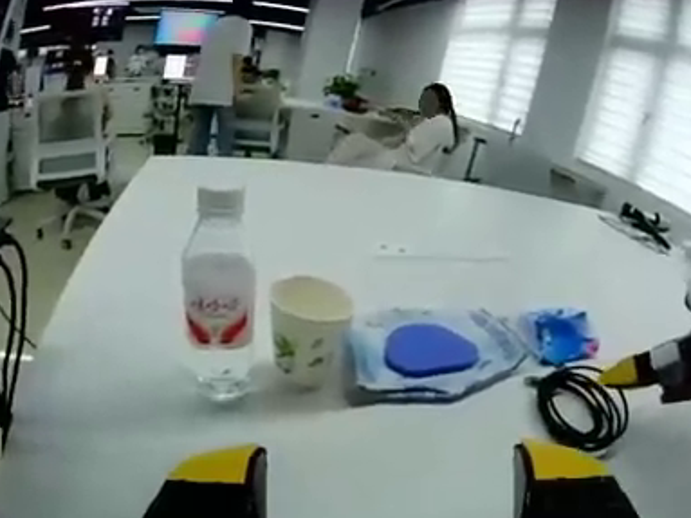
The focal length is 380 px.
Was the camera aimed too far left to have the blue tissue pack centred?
yes
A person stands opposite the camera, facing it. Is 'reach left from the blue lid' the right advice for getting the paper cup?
no
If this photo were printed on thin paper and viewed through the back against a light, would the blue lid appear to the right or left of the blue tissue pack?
right
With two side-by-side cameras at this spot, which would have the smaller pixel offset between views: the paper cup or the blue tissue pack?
the blue tissue pack
